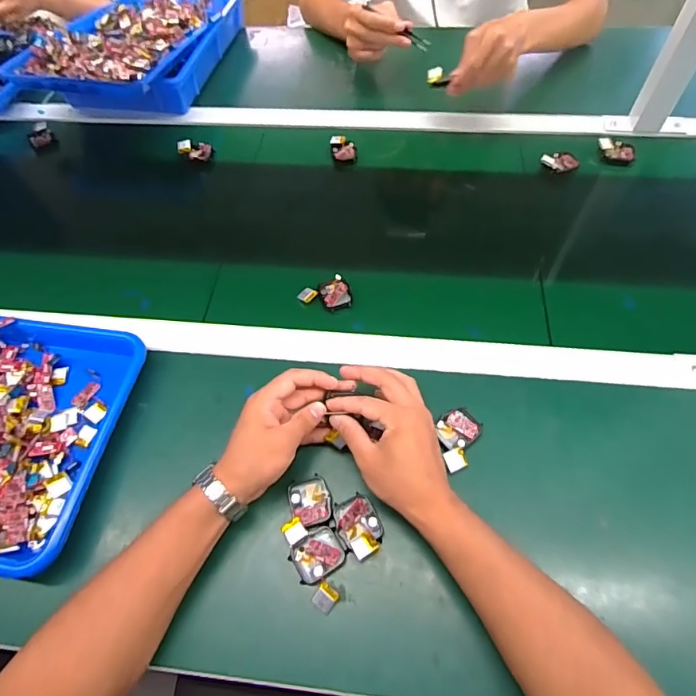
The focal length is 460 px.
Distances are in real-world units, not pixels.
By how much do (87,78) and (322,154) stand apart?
13.49 inches

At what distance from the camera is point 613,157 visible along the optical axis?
2.198 ft

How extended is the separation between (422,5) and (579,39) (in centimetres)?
31.8

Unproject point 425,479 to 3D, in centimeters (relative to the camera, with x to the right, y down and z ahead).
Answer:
(6.4, 10.8, 37.7)

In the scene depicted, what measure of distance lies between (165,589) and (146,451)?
148 millimetres

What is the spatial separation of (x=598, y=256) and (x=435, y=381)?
0.590 m

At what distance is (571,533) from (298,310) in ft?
1.211

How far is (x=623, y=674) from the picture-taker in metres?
0.306

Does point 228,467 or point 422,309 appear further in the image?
point 422,309

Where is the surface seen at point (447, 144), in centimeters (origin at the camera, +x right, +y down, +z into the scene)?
(17.4, -35.5, 80.4)

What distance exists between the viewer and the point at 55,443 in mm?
462

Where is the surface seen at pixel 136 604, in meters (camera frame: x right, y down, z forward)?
(-0.163, 0.198, 0.356)

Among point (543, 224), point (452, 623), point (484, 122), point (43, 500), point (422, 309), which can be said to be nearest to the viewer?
point (452, 623)

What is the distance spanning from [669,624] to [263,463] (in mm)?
360

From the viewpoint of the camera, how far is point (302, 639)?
387mm

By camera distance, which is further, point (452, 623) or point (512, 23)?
point (512, 23)

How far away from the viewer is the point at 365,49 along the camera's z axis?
2.397 ft

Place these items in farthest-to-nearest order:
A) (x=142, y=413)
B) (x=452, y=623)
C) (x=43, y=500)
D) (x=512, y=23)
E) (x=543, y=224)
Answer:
(x=543, y=224) > (x=512, y=23) > (x=142, y=413) > (x=43, y=500) > (x=452, y=623)

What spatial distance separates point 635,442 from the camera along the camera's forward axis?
0.451 m

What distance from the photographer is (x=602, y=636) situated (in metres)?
0.325

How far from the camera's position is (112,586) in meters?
0.356

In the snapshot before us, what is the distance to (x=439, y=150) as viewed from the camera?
0.814 metres

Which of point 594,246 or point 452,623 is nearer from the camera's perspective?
point 452,623
